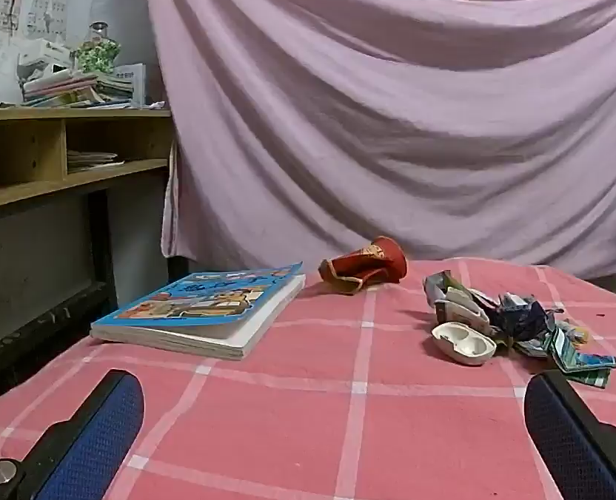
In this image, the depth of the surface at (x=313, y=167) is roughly 1149 millimetres.
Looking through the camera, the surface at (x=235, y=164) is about 1162 millimetres away.
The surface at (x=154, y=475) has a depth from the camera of 195 millimetres.
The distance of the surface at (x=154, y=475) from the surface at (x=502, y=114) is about 1152 millimetres.
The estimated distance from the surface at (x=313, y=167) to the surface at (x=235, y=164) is 205 millimetres.
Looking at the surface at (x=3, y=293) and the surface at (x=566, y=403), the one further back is the surface at (x=3, y=293).
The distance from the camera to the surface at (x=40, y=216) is 1108 millimetres.
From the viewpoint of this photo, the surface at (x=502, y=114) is 1074 millimetres away.
